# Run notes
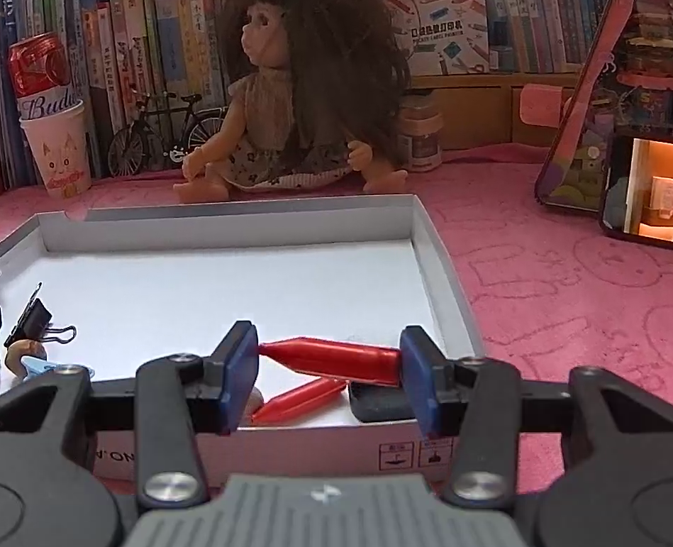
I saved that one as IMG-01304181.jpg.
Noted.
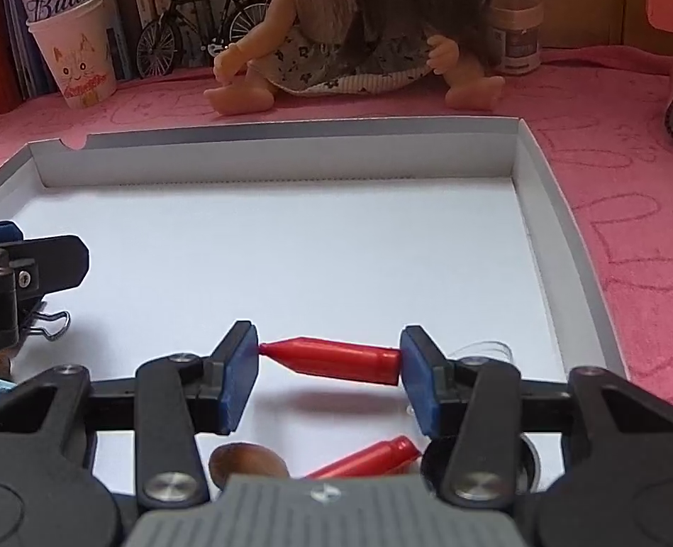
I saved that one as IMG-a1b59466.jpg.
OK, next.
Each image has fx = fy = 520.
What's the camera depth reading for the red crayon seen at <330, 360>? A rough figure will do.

approx. 16 cm

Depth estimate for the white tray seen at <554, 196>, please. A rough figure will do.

approx. 20 cm

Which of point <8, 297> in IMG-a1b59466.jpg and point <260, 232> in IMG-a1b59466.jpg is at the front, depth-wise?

point <8, 297> in IMG-a1b59466.jpg

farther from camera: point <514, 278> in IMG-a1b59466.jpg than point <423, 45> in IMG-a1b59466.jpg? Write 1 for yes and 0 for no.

0

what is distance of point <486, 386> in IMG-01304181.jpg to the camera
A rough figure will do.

approx. 9 cm

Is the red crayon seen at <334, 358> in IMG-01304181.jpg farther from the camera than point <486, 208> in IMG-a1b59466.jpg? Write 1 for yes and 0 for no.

0

